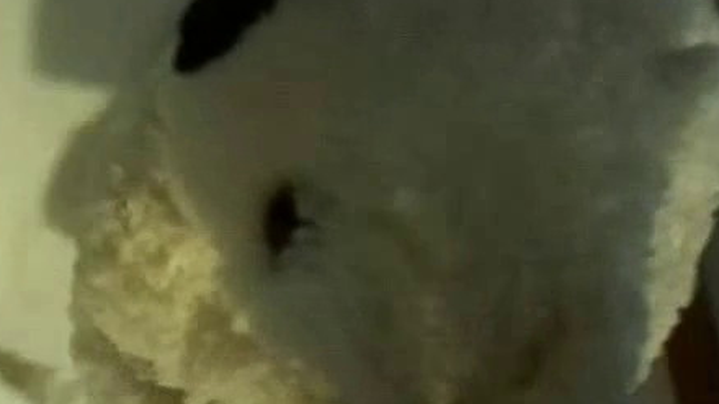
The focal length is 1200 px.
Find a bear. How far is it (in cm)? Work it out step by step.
Pixel: (474, 141)
Edge pixels: (119, 179), (716, 211)
Apparent size = sqrt((716 - 119)^2 + (211 - 179)^2) = 598 px
True size ≈ 8.0 cm
Distance = focal length * true size / apparent size = 1200 * 8.0 / 598 = 16.1 cm
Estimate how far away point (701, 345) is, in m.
1.288
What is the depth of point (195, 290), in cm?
16.8
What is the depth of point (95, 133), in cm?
20.7
